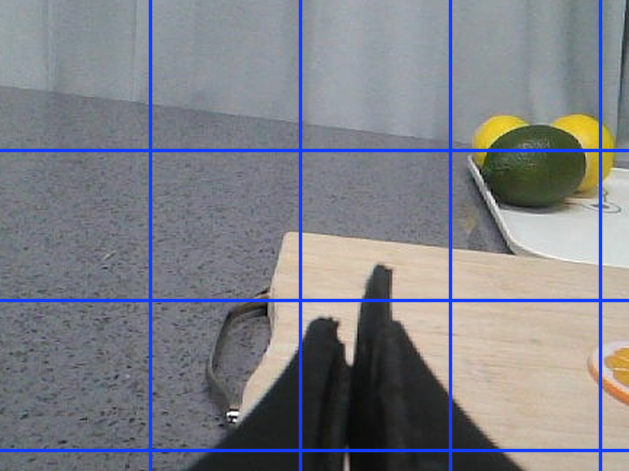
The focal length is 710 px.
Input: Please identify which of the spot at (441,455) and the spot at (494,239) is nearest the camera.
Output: The spot at (441,455).
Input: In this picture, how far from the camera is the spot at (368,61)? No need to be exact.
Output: 0.75 metres.
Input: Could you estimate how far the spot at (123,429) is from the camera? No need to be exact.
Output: 0.27 metres.
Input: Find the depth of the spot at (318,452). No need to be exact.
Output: 0.08 metres.
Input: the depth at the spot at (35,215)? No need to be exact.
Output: 0.45 metres.
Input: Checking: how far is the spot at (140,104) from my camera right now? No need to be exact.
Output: 0.78 metres.
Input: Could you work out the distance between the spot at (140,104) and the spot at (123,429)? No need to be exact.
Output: 0.57 metres.
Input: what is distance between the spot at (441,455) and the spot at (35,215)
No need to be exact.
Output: 0.42 metres.
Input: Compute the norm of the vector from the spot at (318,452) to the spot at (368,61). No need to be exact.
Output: 0.71 metres.
